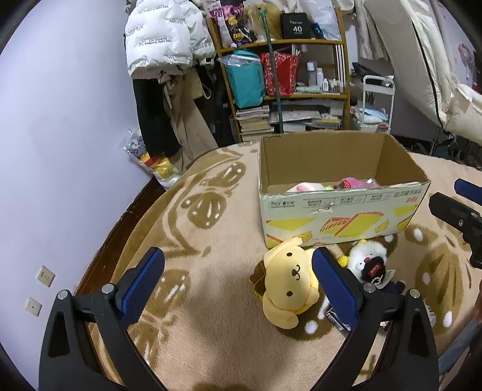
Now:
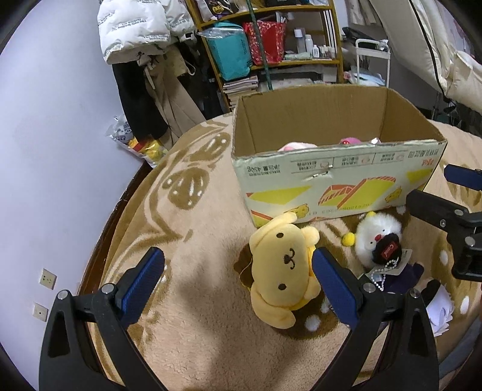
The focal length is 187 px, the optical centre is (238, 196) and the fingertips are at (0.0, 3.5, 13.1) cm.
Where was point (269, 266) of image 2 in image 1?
[280, 278]
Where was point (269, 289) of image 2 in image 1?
[278, 295]
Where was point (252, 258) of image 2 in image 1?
[266, 272]
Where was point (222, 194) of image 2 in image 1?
[239, 218]
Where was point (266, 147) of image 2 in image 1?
[277, 181]
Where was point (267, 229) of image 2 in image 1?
[279, 249]
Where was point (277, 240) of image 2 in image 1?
[287, 258]
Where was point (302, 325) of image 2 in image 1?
[303, 328]
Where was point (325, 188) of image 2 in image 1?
[326, 219]
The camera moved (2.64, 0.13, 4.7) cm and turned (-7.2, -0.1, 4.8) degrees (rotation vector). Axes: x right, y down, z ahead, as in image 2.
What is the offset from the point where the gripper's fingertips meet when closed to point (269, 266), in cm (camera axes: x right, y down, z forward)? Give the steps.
Match in image 1: (280, 278)
Lens distortion: too large to triangulate
Depth ≈ 15.5 cm
Right of the camera ≈ 2.8 cm
Down from the camera ≈ 6.2 cm
Offset = (right, down, depth) - fingertips = (2.8, 6.2, 15.5) - (0.0, 3.5, 13.1) = (2.8, 2.7, 2.4) cm
Would closing now pinch that exact spot? no
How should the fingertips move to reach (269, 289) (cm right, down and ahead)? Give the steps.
Match in image 1: (278, 295)
Lens distortion: too large to triangulate
Depth ≈ 14.8 cm
Right of the camera ≈ 2.7 cm
Down from the camera ≈ 8.2 cm
Offset = (right, down, depth) - fingertips = (2.7, 8.2, 14.8) - (0.0, 3.5, 13.1) = (2.7, 4.7, 1.7) cm
Would closing now pinch that exact spot? no
